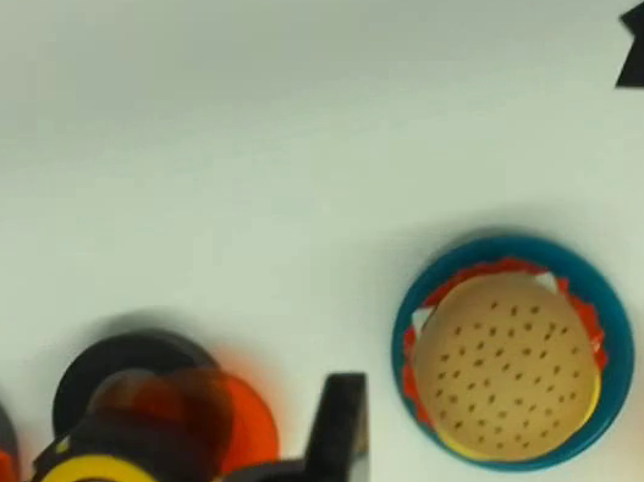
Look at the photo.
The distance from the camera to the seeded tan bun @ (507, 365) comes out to 0.310 metres.
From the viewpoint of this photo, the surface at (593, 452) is 0.363 metres away.
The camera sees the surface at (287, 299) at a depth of 0.389 metres.
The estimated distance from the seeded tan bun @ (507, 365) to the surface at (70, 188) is 0.209 metres.
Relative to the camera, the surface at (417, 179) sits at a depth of 0.378 metres.
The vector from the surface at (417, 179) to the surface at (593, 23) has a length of 0.097 metres.
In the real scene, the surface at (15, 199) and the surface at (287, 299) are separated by 0.127 metres, point to point.
